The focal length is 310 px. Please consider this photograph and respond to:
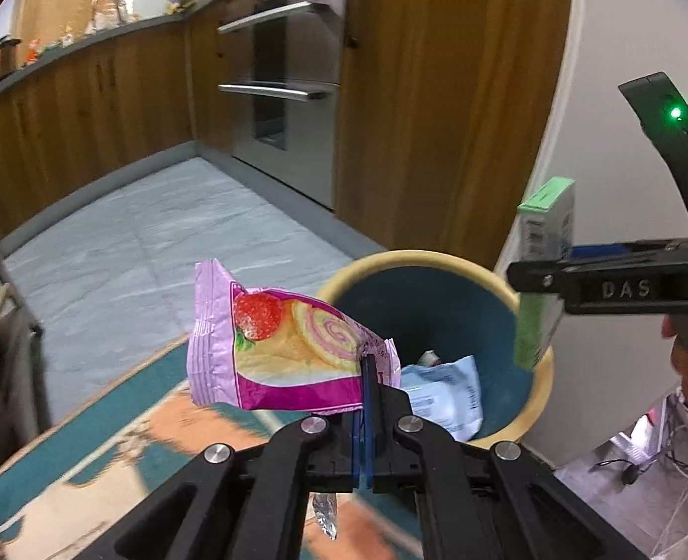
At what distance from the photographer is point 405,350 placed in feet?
1.485

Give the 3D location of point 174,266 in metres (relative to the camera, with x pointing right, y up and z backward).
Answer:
(-0.462, 0.041, -0.746)

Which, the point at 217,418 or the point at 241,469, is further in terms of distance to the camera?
the point at 217,418

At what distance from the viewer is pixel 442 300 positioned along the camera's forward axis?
0.396 metres

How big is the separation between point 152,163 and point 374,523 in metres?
1.603

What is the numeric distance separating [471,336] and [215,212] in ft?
2.883

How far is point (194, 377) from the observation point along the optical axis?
0.086m

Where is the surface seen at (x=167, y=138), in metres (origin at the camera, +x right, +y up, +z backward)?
(-0.865, 0.692, -1.197)

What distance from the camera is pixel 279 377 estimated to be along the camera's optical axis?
0.087 metres

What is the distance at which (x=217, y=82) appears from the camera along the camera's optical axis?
0.898m

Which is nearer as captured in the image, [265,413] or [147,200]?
[265,413]

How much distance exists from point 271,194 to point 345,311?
28.60 inches

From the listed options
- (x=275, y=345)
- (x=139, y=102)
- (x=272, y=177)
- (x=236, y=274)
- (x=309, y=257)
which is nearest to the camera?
(x=275, y=345)

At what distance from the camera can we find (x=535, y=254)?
5.71 inches

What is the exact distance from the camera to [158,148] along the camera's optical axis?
3.907 ft

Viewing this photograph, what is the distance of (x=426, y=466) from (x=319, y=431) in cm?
3.1

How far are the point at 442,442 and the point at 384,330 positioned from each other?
1.161 feet

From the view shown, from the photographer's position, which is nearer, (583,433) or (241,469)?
(241,469)

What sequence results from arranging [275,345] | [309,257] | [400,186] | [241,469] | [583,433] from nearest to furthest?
[241,469] < [275,345] < [583,433] < [400,186] < [309,257]

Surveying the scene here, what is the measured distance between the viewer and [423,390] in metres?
0.404

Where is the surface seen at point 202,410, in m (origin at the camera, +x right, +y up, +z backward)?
(-0.131, -0.117, -0.241)

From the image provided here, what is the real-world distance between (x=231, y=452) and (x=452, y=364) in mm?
375

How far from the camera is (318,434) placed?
7.5cm
